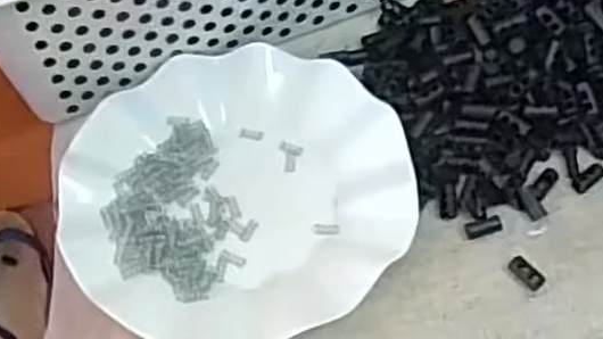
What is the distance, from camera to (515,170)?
45.0 cm

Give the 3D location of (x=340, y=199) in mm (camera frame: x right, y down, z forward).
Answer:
(21, 16, 450)

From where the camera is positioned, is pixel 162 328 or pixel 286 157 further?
pixel 286 157

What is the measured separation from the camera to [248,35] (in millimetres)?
501

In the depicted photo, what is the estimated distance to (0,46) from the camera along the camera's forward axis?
0.435 meters

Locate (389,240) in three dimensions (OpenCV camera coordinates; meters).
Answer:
(0.044, 0.036, 0.421)

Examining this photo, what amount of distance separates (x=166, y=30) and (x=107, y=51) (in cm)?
3.5

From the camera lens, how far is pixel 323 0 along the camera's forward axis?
1.656 feet

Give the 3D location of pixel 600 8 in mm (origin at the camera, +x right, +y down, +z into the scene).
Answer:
(161, -87, 454)

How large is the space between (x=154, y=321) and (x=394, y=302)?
11.9 centimetres

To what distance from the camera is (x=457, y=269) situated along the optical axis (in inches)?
16.92

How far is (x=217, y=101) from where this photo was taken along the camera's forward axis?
48.9 centimetres

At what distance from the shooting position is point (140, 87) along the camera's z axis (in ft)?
1.605

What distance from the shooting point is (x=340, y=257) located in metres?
0.425

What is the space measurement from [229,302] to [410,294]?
0.298 ft

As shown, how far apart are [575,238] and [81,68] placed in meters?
0.282

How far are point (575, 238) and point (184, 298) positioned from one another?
20.2 centimetres

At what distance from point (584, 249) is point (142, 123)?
0.820 feet

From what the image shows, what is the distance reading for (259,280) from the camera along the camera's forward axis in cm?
42.8

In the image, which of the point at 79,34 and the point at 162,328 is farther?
the point at 79,34

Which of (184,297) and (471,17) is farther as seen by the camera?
(471,17)
